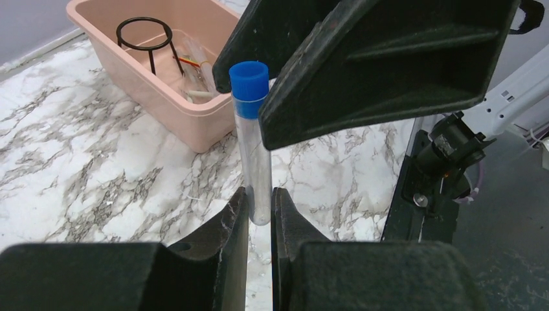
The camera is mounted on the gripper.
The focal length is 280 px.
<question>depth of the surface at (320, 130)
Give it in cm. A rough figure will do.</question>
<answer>10 cm</answer>
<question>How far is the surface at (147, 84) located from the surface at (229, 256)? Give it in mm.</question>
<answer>398 mm</answer>
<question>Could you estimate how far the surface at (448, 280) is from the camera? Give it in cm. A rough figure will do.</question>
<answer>3 cm</answer>
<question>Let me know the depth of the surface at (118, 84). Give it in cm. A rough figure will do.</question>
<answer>51 cm</answer>
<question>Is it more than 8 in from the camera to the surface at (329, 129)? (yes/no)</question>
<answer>no</answer>
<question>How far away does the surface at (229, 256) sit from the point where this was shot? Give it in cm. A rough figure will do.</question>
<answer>7 cm</answer>
